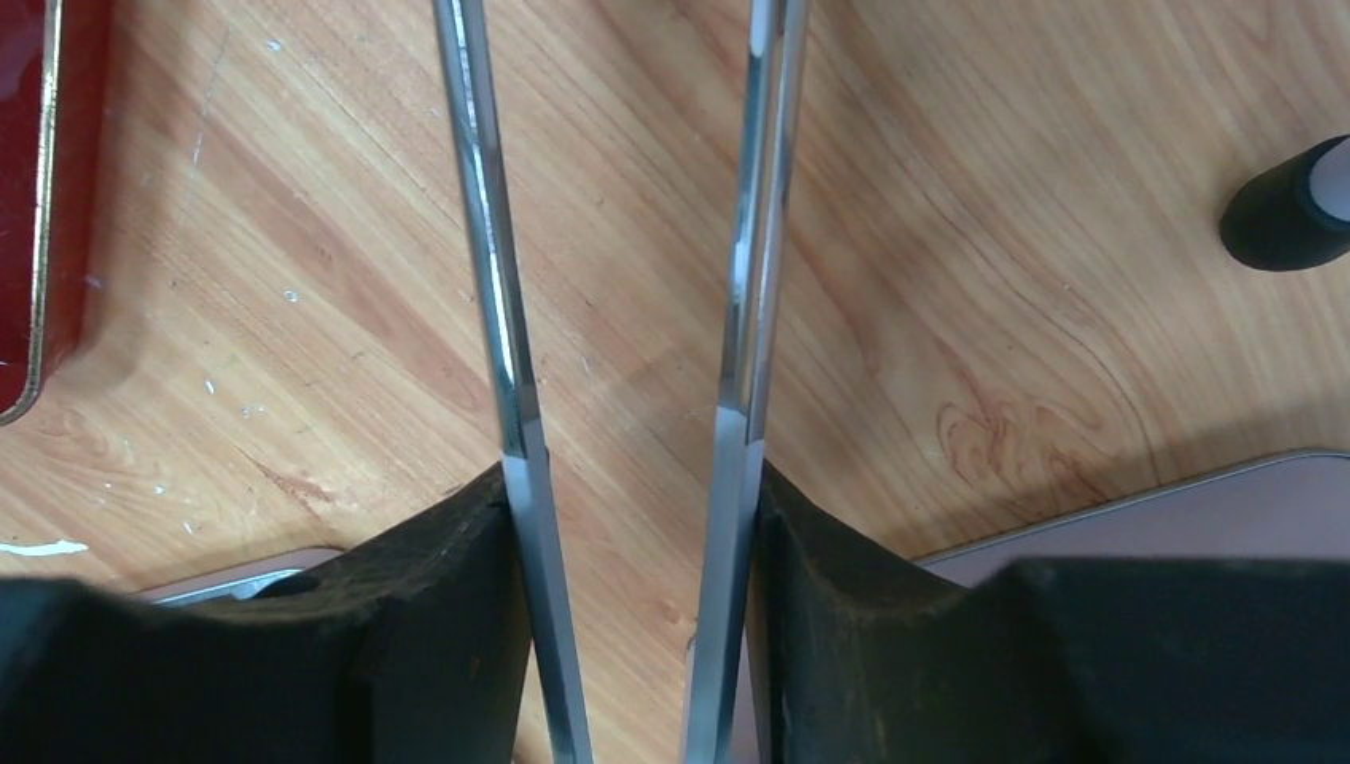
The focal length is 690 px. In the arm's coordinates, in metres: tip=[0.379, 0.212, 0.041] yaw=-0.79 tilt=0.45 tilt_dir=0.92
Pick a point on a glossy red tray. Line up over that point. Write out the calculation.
Glossy red tray: pixel (43, 277)
Spot straight below the gripper: (652, 409)
Gap right in the image ≈ -0.132 m
Gap up in the image ≈ 0.039 m
Image right, in the arm's axes = (cos(yaw), sin(yaw)) = (cos(-0.79), sin(-0.79)) = (0.704, -0.710)
Image up, in the arm's axes = (-sin(yaw), cos(yaw)) = (0.710, 0.704)
Move = gap right × image right + gap up × image up = -0.132 × (0.704, -0.710) + 0.039 × (0.710, 0.704) = (-0.065, 0.121) m
Target = tip + move = (0.379, 0.212) + (-0.065, 0.121) = (0.314, 0.333) m
Distance to move = √((-0.065)² + 0.121²) = 0.137 m
Already lined up (within 0.02 m)? 0.137 ≥ 0.02, so no
